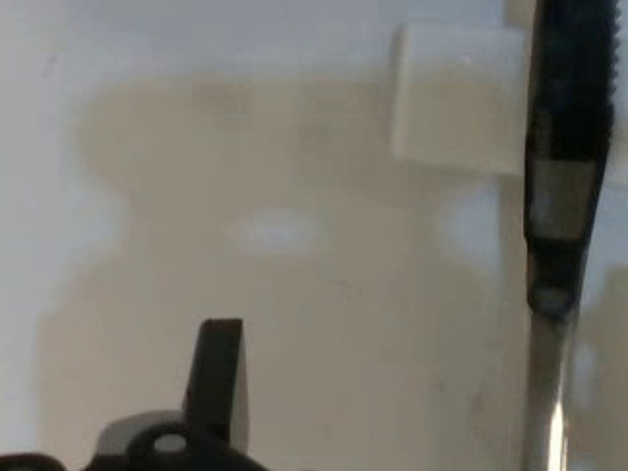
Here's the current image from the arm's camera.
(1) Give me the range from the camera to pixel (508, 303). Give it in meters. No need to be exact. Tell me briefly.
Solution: The camera sees pixel (508, 303) at a depth of 0.26 m.
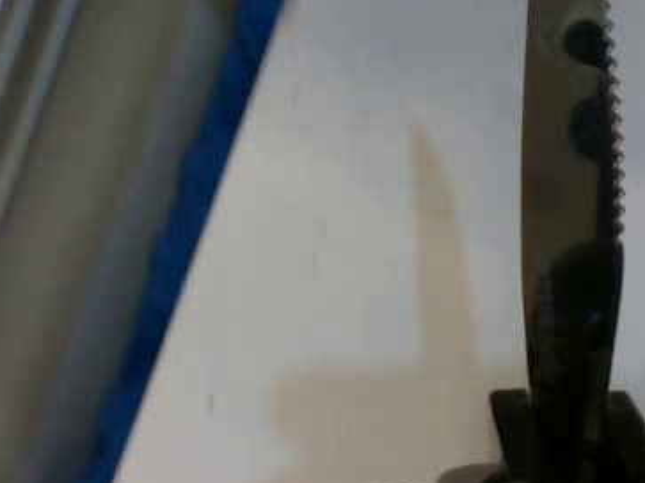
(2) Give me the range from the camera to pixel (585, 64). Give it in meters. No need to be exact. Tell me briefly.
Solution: The camera sees pixel (585, 64) at a depth of 0.14 m.
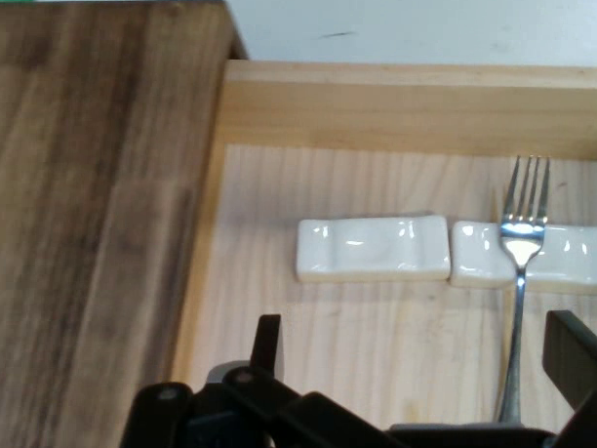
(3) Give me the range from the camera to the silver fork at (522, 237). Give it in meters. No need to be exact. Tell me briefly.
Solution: The camera sees the silver fork at (522, 237) at a depth of 0.39 m.
